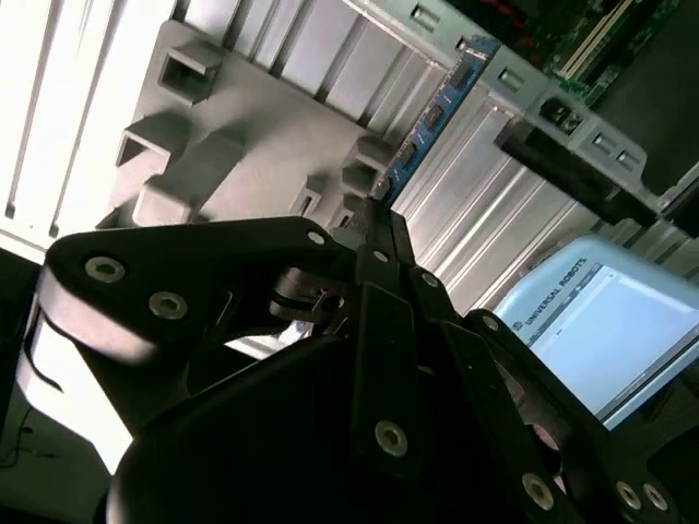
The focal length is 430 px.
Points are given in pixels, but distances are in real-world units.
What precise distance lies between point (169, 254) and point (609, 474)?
0.099 meters

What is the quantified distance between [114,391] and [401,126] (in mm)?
325

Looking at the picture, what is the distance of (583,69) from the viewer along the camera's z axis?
31.6 cm

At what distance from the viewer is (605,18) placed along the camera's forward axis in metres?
0.293

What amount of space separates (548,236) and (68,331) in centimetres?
40.9

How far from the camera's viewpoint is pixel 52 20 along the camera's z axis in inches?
12.56

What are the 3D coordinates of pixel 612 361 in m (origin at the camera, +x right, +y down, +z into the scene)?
(0.280, 0.110, 0.455)

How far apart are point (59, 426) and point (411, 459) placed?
1.988 meters

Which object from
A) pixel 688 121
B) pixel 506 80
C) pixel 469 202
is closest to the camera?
pixel 506 80

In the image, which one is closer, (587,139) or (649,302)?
(587,139)

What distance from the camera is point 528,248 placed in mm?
413

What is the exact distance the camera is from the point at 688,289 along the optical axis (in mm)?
404

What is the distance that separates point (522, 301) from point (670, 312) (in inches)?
6.49

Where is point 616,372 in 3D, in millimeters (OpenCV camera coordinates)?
(292, 125, 467)

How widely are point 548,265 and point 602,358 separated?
0.153 metres

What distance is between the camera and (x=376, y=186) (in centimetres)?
17.0

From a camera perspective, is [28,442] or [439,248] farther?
[28,442]

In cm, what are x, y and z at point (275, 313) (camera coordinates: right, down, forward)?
(-1.9, 1.4, 11.2)

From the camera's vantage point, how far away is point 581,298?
0.396 m

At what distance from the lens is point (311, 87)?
0.341m

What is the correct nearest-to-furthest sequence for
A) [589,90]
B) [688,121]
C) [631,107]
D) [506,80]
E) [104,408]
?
[104,408]
[506,80]
[688,121]
[631,107]
[589,90]

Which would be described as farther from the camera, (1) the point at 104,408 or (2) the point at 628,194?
(2) the point at 628,194

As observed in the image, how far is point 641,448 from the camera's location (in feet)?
5.554
